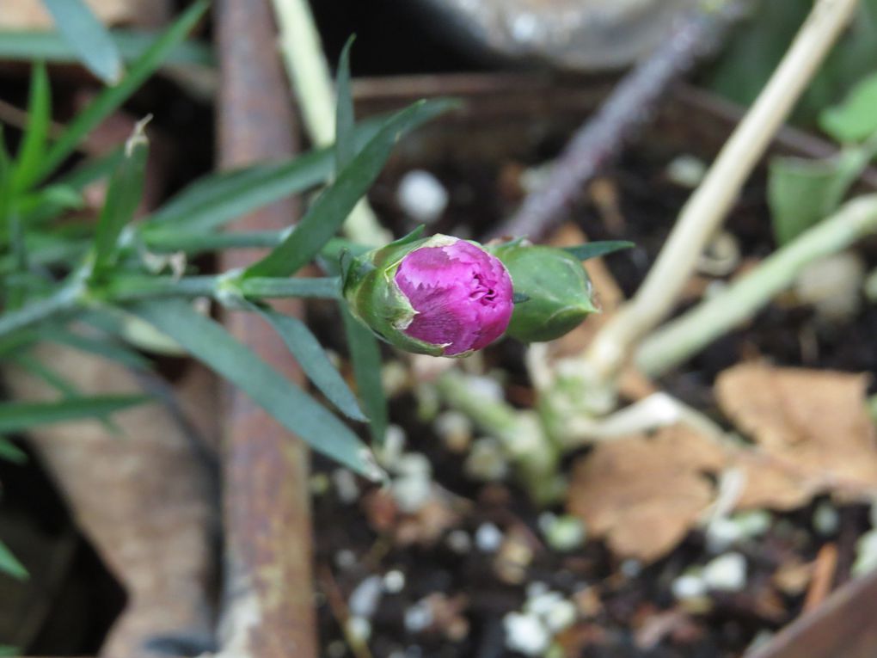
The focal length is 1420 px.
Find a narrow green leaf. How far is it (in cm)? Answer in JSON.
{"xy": [259, 381], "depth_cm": 19.6}
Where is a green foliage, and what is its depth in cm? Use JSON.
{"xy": [342, 193], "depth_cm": 18.0}
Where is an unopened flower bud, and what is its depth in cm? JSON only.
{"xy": [432, 295], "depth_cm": 15.5}
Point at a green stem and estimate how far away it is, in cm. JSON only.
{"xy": [214, 287], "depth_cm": 19.1}
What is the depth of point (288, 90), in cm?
27.1
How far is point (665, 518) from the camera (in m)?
0.266
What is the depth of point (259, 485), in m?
0.218
